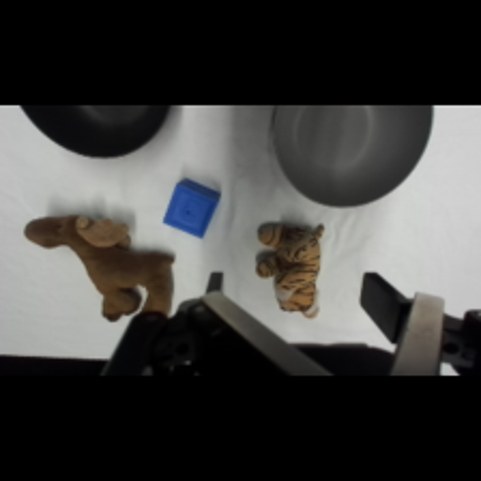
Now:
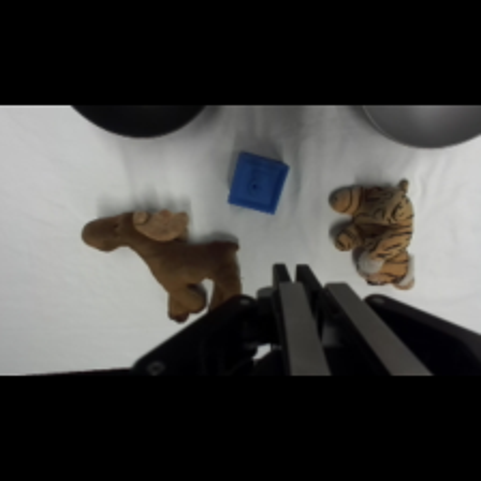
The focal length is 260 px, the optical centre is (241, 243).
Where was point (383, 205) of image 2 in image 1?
[290, 245]
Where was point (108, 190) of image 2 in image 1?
[60, 192]
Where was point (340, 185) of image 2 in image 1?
[268, 221]
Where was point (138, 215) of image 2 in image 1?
[80, 221]
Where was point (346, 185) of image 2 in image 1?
[273, 222]
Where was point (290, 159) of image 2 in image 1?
[227, 193]
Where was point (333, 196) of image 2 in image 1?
[260, 229]
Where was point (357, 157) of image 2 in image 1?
[284, 201]
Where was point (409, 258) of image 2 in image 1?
[315, 292]
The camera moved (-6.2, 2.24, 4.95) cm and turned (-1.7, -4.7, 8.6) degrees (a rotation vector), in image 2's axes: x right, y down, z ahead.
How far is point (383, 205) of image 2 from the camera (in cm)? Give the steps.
Same point in image 1: (290, 245)
Lens distortion: small
Without the rotation = (290, 245) rotated by (1.7, 4.7, -8.6) degrees = (312, 228)
Disparity in x = 312 - 383 = -71 px
Pixels from centre = 312 - 241 = 71 px
Depth = (focal length · move right - pixels from centre · move ahead) / disparity = (260 · (-6.2) - 71 · 4.95) / (-71) = (-1612 - 351.45) / (-71) = -1963.45 / (-71) = 27.7 cm
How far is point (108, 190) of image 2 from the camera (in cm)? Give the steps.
Same point in image 1: (60, 192)
Lens distortion: small
Without the rotation = (60, 192) rotated by (1.7, 4.7, -8.6) degrees = (83, 212)
Disparity in x = 83 - 108 = -25 px
Pixels from centre = 83 - 241 = -158 px
Depth = (focal length · move right - pixels from centre · move ahead) / disparity = (260 · (-6.2) - (-158) · 4.95) / (-25) = (-1612 - (-782.1)) / (-25) = -829.9 / (-25) = 33.2 cm
